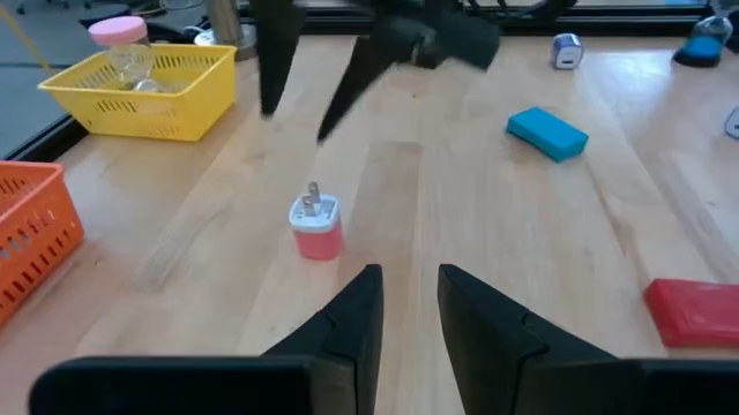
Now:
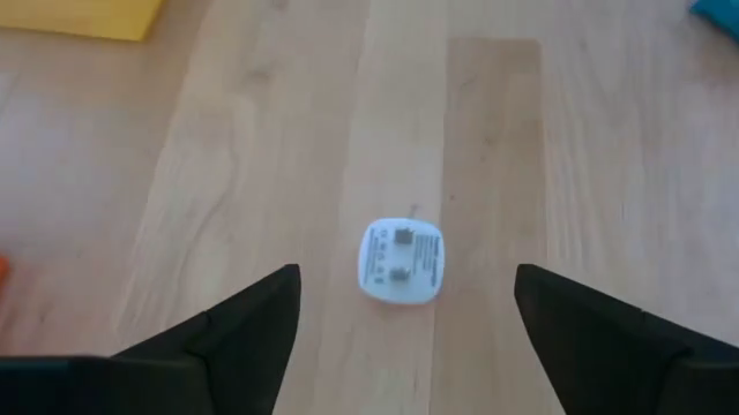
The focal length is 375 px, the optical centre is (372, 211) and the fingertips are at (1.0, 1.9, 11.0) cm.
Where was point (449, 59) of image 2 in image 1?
[369, 149]
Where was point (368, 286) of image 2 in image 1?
[293, 220]
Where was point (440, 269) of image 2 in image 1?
[333, 213]
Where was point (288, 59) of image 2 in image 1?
[278, 149]
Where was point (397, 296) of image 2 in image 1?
[307, 222]
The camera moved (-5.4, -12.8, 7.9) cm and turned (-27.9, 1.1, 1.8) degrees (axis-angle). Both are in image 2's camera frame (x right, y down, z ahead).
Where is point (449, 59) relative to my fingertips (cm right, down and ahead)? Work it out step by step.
In image 1: (369, 149)
Lens distortion: small
Corrected for the turn = (369, 149) rotated by (27.9, -1.1, -1.8) degrees = (354, -74)
Disparity in y = -74 - 59 = -133 px
Pixels from centre = -74 - 211 = -285 px
Depth = (focal length · move down - pixels from centre · move ahead) / disparity = (375 · (-12.8) - (-285) · 7.9) / (-133) = (-4800 - (-2251.5)) / (-133) = -2548.5 / (-133) = 19.2 cm
Right of the camera = (x - centre x) · depth / focal length = (449 - 372) · 19.2 / 375 = 3.9 cm
Down from the camera = (y - centre y) · depth / focal length = (59 - 211) · 19.2 / 375 = -7.8 cm
From the fingertips = (right, down, depth) - fingertips = (3.9, -7.8, 19.2) - (1.0, 1.9, 11.0) = (2.9, -9.7, 8.2) cm
Between the fingers? no
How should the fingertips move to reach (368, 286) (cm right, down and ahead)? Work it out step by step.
In image 1: (293, 220)
Lens distortion: small
Corrected for the turn = (293, 220) rotated by (27.9, -1.1, -1.8) degrees = (273, 27)
Disparity in y = 27 - 286 = -259 px
Pixels from centre = 27 - 211 = -184 px
Depth = (focal length · move down - pixels from centre · move ahead) / disparity = (375 · (-12.8) - (-184) · 7.9) / (-259) = (-4800 - (-1453.6)) / (-259) = -3346.4 / (-259) = 12.9 cm
Right of the camera = (x - centre x) · depth / focal length = (368 - 372) · 12.9 / 375 = -0.1 cm
Down from the camera = (y - centre y) · depth / focal length = (286 - 211) · 12.9 / 375 = 2.6 cm
From the fingertips = (right, down, depth) - fingertips = (-0.1, 2.6, 12.9) - (1.0, 1.9, 11.0) = (-1.1, 0.7, 1.9) cm
Between the fingers? no
